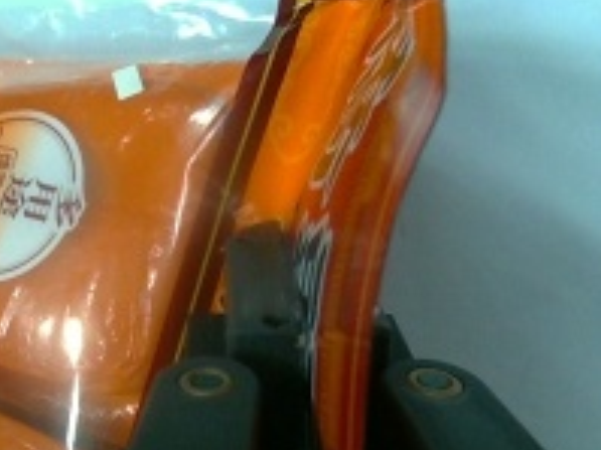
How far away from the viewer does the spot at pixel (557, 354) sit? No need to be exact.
Approximately 14 centimeters.

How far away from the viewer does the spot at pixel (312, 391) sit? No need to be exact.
Approximately 8 centimeters.

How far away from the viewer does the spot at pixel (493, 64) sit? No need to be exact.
Approximately 16 centimeters.

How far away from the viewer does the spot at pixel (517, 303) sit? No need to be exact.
Approximately 15 centimeters.

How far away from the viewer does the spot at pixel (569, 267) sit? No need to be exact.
Approximately 15 centimeters.

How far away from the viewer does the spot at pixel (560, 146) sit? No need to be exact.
Approximately 15 centimeters.

